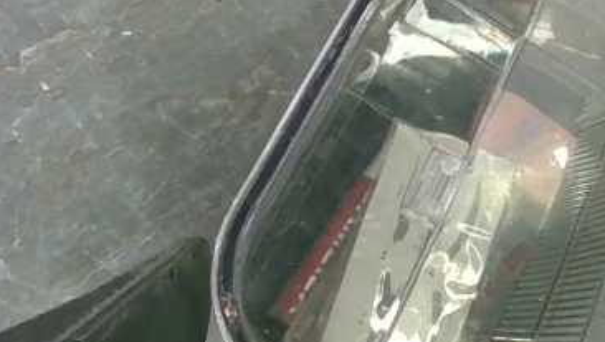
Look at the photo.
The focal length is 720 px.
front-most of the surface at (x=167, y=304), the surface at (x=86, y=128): The surface at (x=167, y=304)
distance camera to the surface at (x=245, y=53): 49.6 cm
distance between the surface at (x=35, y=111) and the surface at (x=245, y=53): 13.2 cm
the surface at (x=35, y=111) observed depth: 46.5 cm
